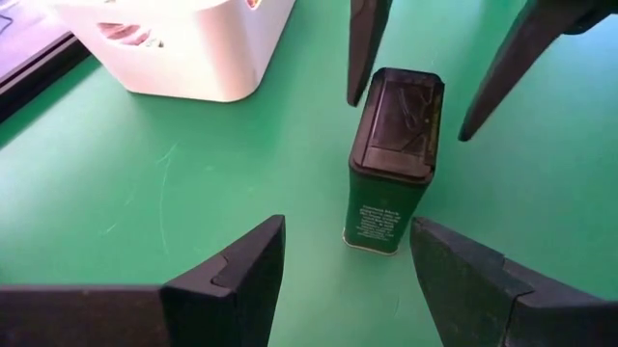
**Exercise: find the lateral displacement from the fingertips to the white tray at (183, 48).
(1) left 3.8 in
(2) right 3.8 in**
(1)

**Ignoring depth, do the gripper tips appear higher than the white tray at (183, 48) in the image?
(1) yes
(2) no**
(2)

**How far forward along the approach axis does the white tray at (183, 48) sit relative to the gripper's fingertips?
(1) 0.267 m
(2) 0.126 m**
(2)

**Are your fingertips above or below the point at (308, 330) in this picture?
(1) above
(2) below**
(1)

